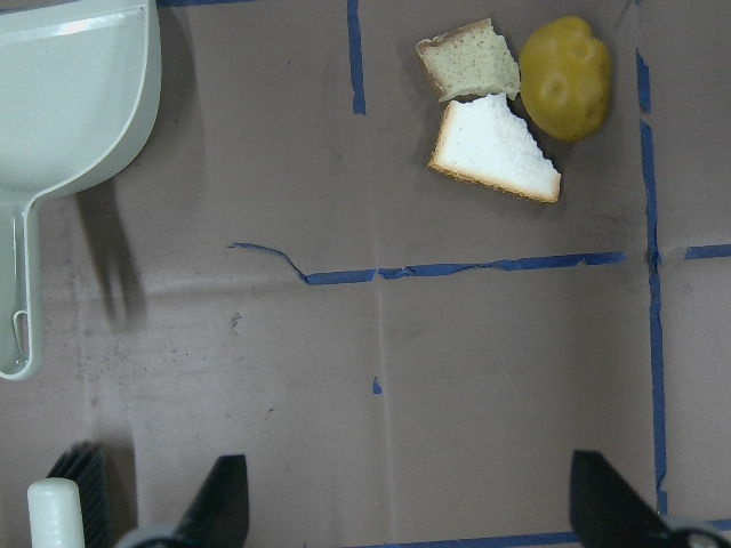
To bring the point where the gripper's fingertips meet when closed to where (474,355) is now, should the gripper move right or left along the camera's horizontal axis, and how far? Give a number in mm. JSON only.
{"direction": "right", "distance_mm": 79}

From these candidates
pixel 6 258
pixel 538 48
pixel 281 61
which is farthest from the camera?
pixel 281 61

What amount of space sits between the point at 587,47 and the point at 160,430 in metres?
0.458

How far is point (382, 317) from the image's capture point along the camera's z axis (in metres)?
0.449

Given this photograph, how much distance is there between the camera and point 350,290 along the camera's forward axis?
0.448m

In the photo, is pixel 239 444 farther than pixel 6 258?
Yes

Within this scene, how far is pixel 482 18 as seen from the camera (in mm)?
436

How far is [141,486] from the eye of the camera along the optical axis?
457 millimetres

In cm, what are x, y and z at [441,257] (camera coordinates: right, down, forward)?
(6.2, -1.4, 44.6)

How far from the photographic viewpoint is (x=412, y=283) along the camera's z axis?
1.468ft

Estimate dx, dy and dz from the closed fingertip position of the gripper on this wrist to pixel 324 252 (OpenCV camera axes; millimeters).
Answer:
(-48, -75, 286)

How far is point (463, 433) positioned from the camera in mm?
454

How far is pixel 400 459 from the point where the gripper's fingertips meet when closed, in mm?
312

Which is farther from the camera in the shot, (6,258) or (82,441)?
(82,441)

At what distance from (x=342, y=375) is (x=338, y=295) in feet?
0.224

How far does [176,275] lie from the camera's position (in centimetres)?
44.7

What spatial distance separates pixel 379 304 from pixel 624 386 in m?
0.219

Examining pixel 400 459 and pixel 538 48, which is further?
pixel 400 459

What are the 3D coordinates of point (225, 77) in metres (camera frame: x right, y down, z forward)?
(-0.117, -0.163, 0.438)

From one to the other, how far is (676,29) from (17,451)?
661 mm

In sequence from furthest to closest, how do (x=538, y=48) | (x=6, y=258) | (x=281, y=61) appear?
(x=281, y=61) > (x=538, y=48) > (x=6, y=258)

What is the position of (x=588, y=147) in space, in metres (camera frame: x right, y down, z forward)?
(0.183, -0.105, 0.441)

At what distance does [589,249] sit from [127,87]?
1.333ft

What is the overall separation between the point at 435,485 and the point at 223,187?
12.24 inches

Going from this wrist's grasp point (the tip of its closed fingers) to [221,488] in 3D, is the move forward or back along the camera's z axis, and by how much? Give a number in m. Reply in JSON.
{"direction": "back", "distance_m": 0.035}

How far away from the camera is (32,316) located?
0.362 meters

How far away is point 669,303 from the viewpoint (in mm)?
447
